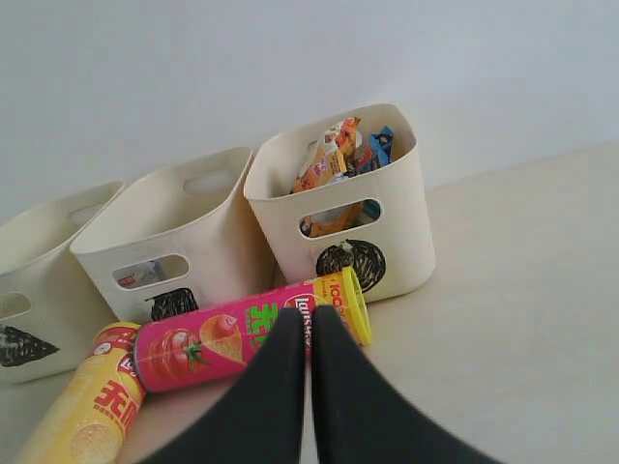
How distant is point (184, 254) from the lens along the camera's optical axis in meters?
0.453

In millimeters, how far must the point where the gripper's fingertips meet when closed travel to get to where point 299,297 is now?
303

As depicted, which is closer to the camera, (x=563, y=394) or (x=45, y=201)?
(x=563, y=394)

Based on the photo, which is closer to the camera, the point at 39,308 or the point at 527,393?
the point at 527,393

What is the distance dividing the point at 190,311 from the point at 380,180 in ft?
0.723

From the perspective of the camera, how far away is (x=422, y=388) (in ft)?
1.231

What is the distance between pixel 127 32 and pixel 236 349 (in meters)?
0.420

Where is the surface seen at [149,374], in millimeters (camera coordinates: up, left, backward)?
(-146, 142, -432)

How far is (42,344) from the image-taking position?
0.523m

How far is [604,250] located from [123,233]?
50.5 centimetres

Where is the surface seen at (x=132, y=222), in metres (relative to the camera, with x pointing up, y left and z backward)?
(-0.012, 0.215, -0.588)

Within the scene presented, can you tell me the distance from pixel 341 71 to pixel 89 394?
450 millimetres

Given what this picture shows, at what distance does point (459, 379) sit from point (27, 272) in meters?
0.420

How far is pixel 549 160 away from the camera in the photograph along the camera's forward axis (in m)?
0.637

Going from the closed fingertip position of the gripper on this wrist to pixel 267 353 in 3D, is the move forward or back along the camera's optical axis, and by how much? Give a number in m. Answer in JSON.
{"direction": "back", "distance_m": 0.029}

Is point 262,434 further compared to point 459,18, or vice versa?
point 459,18

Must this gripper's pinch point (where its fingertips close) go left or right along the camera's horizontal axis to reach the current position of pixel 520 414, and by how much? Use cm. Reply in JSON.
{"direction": "right", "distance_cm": 14.6}

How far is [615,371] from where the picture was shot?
1.100 ft

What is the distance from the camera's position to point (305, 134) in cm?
63.5

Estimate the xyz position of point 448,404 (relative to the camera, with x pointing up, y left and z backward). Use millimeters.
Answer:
(-141, -104, -354)

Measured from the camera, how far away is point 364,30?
582 mm

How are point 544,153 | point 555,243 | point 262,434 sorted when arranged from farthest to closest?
point 544,153 → point 555,243 → point 262,434

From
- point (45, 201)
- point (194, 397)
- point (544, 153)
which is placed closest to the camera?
point (194, 397)

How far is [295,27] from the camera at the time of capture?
1.917 ft

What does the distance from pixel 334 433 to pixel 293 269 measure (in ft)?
1.353

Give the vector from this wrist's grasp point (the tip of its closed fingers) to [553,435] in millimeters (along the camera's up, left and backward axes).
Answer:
(-111, -158, -189)

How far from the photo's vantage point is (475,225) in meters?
0.555
